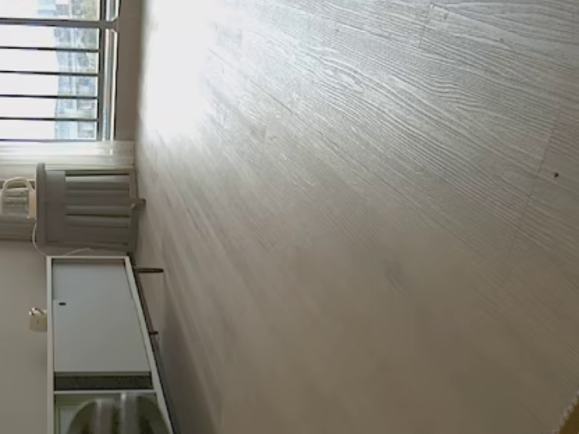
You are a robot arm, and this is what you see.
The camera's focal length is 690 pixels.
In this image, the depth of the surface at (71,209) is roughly 10 feet.
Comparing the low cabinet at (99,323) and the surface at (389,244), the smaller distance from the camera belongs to the surface at (389,244).
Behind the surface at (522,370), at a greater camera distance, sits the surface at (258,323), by 3 feet.
